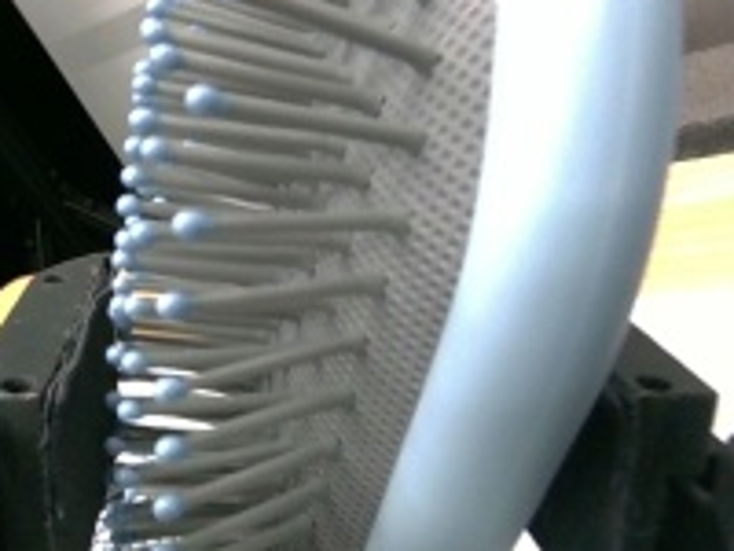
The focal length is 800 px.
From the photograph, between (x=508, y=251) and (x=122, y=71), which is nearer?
(x=508, y=251)

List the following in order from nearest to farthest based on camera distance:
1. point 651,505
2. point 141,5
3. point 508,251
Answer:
point 508,251
point 651,505
point 141,5

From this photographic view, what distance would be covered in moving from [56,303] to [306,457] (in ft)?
0.118

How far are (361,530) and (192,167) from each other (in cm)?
3.5

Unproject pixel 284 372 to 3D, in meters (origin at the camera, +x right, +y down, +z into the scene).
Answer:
(-0.008, 0.009, 0.076)

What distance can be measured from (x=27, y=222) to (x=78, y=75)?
358 mm

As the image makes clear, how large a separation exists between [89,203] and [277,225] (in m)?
1.469

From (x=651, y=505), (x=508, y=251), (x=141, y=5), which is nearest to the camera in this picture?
(x=508, y=251)

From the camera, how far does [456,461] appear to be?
6.4cm

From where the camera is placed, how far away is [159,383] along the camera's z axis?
2.89 inches

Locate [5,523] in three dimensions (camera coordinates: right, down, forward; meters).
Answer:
(-0.034, 0.023, 0.070)

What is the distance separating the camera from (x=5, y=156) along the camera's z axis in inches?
51.56

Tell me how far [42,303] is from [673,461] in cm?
6.7

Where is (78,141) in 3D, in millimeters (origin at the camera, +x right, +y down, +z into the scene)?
(-539, -252, 1427)

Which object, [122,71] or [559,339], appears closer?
[559,339]

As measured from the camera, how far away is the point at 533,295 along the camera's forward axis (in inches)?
2.31

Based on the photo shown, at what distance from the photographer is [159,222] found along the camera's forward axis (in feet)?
0.237

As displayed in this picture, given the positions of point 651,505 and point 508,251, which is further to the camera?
point 651,505

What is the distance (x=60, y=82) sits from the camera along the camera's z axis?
1361 mm

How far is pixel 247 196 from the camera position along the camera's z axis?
0.072 meters

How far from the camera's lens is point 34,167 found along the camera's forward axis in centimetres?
134.8

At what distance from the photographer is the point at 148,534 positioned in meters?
0.077
